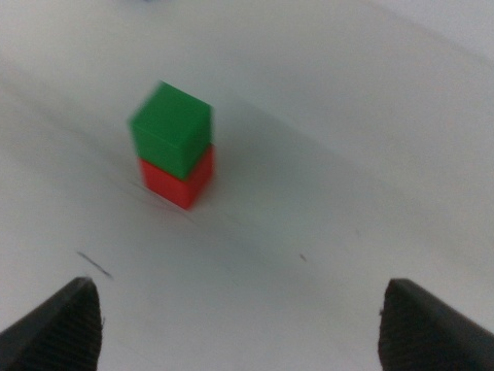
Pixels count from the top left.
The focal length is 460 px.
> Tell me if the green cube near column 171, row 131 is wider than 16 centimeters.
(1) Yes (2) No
2
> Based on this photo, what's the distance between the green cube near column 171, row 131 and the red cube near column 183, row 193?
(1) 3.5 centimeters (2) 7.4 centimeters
2
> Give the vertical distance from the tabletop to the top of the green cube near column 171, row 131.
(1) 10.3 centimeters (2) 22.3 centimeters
1
